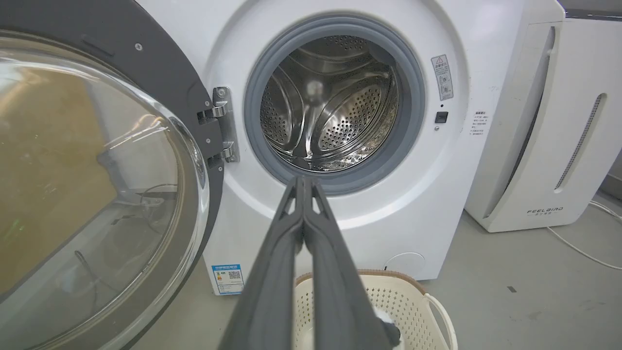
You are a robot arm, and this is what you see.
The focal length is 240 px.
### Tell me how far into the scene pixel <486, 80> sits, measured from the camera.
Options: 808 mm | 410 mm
410 mm

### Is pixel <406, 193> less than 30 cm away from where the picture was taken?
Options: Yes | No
No

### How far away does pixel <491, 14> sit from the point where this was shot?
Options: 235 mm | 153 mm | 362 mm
362 mm

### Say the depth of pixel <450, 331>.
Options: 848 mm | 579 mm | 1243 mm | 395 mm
395 mm

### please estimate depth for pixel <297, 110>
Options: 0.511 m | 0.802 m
0.802 m

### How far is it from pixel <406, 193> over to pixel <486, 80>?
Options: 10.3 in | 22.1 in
10.3 in

